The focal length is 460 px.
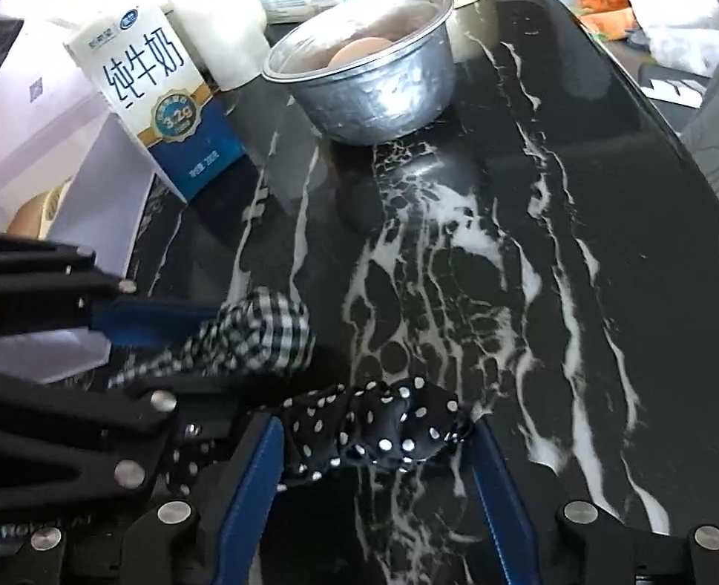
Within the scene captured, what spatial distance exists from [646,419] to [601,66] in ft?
0.656

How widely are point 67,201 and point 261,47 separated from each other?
0.204m

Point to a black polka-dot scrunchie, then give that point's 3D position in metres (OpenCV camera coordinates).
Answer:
(381, 433), at (0.005, 0.037, 0.115)

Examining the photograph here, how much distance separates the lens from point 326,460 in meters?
0.118

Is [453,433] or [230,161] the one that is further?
[230,161]

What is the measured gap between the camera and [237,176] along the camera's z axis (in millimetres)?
249

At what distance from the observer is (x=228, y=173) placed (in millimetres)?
254

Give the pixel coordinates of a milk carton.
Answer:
(157, 92)

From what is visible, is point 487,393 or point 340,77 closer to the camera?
point 487,393

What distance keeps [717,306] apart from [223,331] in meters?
0.165

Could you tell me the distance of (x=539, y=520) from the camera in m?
0.073

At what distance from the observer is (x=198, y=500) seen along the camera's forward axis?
0.266 ft

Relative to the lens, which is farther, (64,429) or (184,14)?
(184,14)

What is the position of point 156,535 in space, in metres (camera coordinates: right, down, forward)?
(-0.036, 0.042, 0.066)

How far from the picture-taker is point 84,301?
13.9 cm

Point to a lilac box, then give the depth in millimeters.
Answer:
(39, 130), 309 millimeters

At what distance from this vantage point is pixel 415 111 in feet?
0.638

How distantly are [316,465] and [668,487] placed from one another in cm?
10.1

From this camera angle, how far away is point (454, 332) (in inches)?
5.91

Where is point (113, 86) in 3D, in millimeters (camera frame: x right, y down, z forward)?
(-123, -102, 187)
